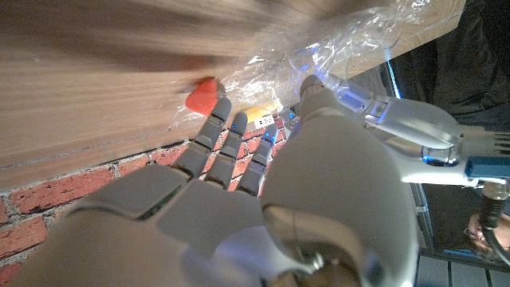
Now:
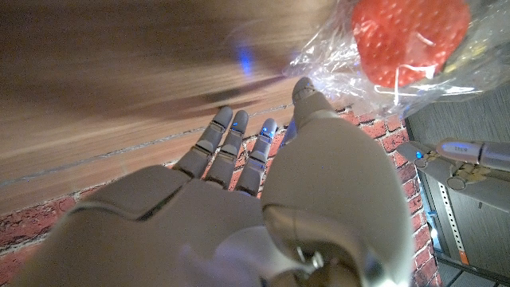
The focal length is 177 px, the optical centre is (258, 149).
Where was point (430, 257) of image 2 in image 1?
hidden
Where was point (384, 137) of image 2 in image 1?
hidden
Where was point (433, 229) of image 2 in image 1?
hidden
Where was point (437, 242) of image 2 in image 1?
hidden
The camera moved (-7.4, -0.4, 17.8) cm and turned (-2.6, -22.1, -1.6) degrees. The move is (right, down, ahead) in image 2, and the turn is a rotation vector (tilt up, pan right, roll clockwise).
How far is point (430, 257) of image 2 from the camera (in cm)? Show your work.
In image 1: hidden, so can't triangulate
Depth by eye ≈ 78.7 cm
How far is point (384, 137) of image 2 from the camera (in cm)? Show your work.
In image 1: hidden, so can't triangulate
Depth by eye ≈ 73.9 cm
